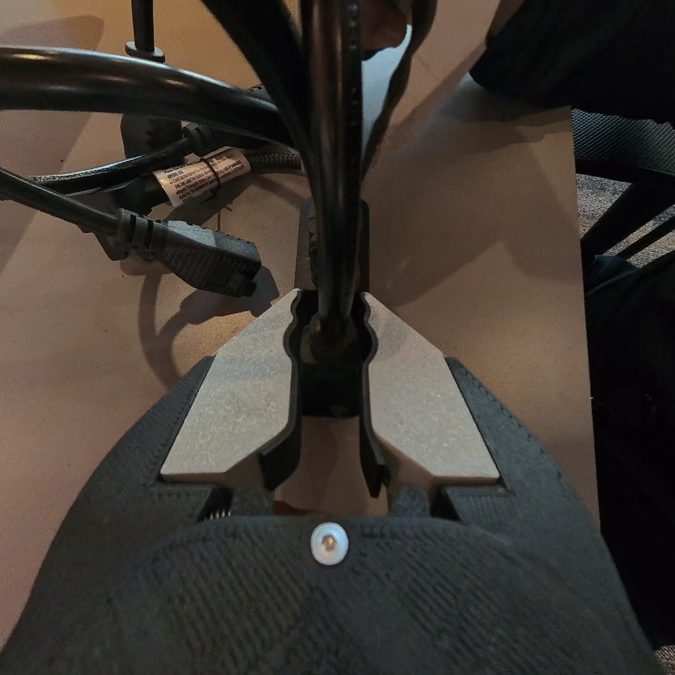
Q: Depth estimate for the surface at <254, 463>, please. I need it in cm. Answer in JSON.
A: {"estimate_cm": 6.7}
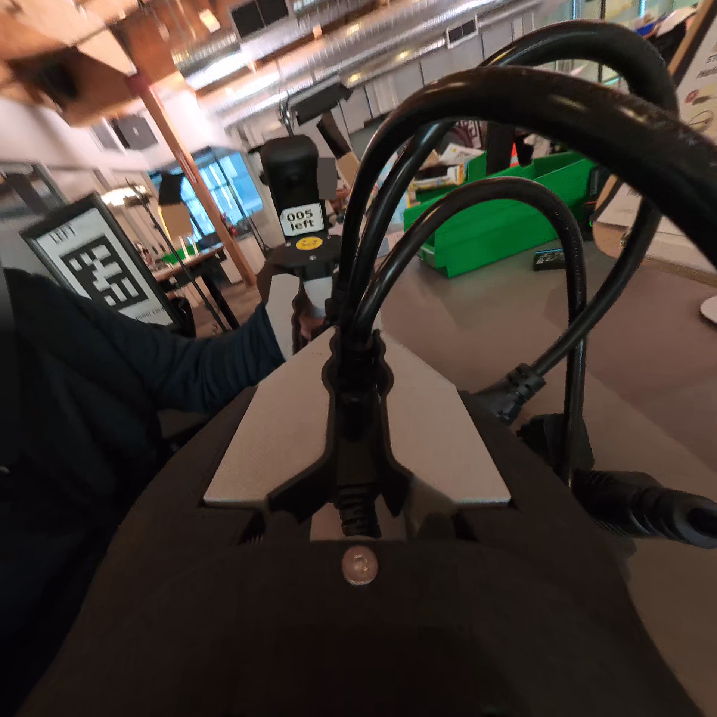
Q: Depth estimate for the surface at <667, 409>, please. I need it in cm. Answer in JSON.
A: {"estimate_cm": 19.4}
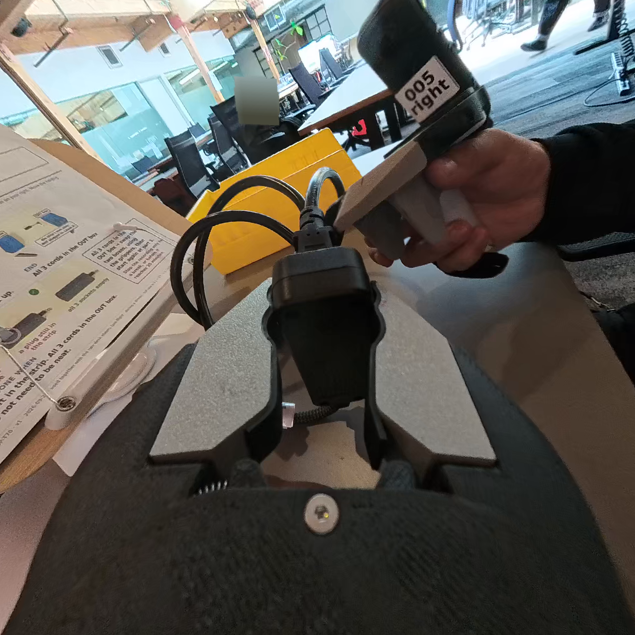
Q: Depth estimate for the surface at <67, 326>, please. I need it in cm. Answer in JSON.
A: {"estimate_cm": 27.2}
